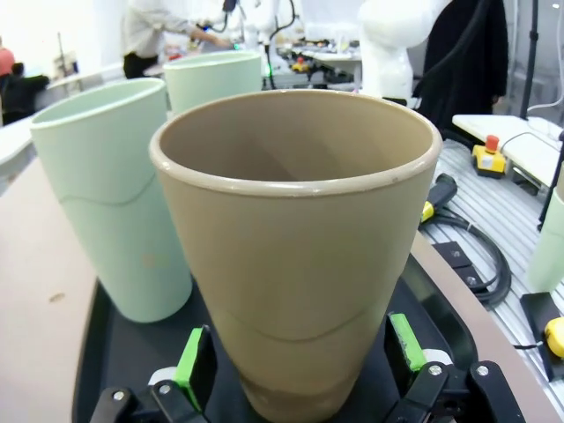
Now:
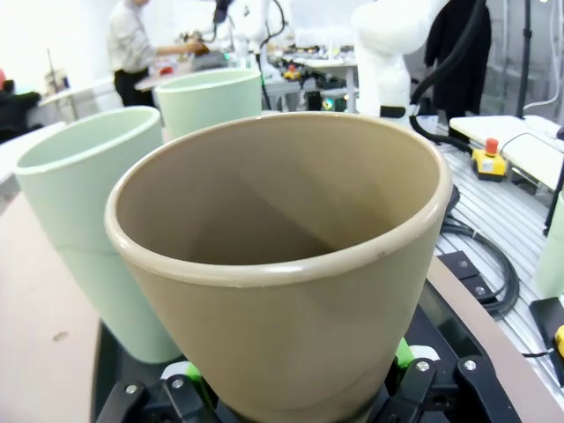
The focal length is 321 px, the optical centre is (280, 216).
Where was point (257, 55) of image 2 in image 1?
[266, 46]
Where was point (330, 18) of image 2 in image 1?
[340, 13]
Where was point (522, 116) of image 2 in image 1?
[525, 117]
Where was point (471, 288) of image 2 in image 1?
[463, 277]
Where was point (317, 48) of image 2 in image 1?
[327, 41]
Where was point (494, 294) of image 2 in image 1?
[485, 285]
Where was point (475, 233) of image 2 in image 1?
[470, 226]
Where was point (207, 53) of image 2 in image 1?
[217, 42]
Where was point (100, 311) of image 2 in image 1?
[97, 269]
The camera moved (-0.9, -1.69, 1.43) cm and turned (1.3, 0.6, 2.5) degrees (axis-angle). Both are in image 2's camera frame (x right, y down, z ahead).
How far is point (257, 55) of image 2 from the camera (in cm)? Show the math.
Match in image 1: (266, 46)
Lens distortion: too large to triangulate
Depth by eye ≈ 182.4 cm
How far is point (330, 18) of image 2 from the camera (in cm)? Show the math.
Match in image 1: (340, 13)
Lens distortion: too large to triangulate
Depth by eye ≈ 182.3 cm
